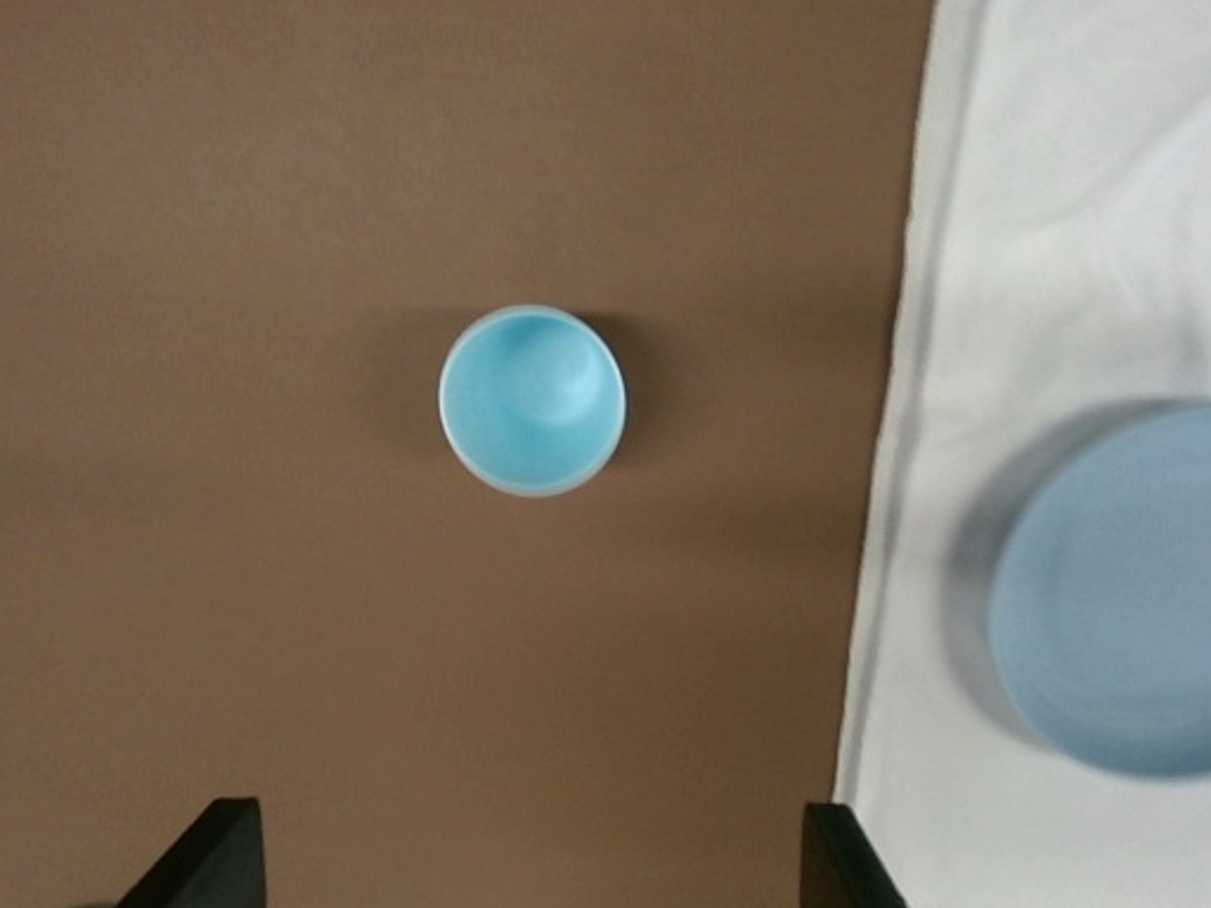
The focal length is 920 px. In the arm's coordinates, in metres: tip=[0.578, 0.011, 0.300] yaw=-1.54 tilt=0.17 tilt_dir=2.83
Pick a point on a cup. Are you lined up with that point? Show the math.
Cup: at (533, 400)
Spot straight below the gripper: (603, 481)
Error right in the image ≈ -0.032 m
Error up in the image ≈ 0.045 m
Image right, in the arm's axes = (cos(yaw), sin(yaw)) = (cos(-1.54), sin(-1.54)) = (0.031, -1.000)
Image up, in the arm's axes = (-sin(yaw), cos(yaw)) = (1.000, 0.031)
Move = error right · image right + error up · image up = -0.032 · (0.031, -1.000) + 0.045 · (1.000, 0.031) = (0.044, 0.033) m
Target = tip + move = (0.578, 0.011) + (0.044, 0.033) = (0.622, 0.044) m
Distance to move = √(0.044² + 0.033²) = 0.055 m
Lined up (within 0.02 m)? 0.055 ≥ 0.02, so no
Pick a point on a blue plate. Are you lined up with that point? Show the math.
Blue plate: at (1176, 587)
Spot straight below the gripper: (603, 481)
Error right in the image ≈ 0.289 m
Error up in the image ≈ -0.056 m
Image right, in the arm's axes = (cos(yaw), sin(yaw)) = (cos(-1.54), sin(-1.54)) = (0.031, -1.000)
Image up, in the arm's axes = (-sin(yaw), cos(yaw)) = (1.000, 0.031)
Move = error right · image right + error up · image up = 0.289 · (0.031, -1.000) + (-0.056) · (1.000, 0.031) = (-0.047, -0.291) m
Target = tip + move = (0.578, 0.011) + (-0.047, -0.291) = (0.531, -0.280) m
Distance to move = √((-0.047)² + (-0.291)²) = 0.295 m
Lined up (within 0.02 m)? 0.295 ≥ 0.02, so no
